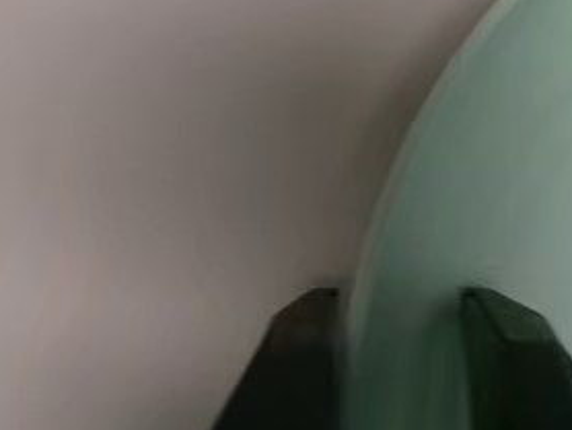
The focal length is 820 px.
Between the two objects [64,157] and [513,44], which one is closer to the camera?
[513,44]

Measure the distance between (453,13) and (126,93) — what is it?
58 mm

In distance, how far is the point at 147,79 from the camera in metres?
0.141

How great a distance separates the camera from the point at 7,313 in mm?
137

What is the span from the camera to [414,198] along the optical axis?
0.376 feet

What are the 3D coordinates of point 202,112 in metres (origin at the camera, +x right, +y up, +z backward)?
(-0.014, 0.018, -0.140)

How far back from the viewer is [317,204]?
13.5 centimetres

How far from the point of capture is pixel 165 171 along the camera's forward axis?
0.454ft

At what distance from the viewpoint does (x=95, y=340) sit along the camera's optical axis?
0.135 m

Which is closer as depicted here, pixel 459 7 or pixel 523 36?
pixel 523 36

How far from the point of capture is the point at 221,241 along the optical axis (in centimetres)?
13.6

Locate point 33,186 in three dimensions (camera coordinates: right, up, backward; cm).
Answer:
(-4.3, 0.5, -14.0)

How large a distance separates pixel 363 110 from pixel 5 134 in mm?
62

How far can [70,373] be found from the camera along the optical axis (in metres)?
0.134

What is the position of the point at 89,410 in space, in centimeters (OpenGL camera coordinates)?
(-3.2, -3.2, -13.3)

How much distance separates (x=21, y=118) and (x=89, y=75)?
0.046 feet

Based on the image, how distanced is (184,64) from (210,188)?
2.2 centimetres

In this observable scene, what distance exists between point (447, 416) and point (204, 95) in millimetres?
67

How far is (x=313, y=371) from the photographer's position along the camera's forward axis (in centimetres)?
9.2

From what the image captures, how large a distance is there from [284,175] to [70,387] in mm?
50

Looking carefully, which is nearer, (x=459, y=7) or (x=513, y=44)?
(x=513, y=44)
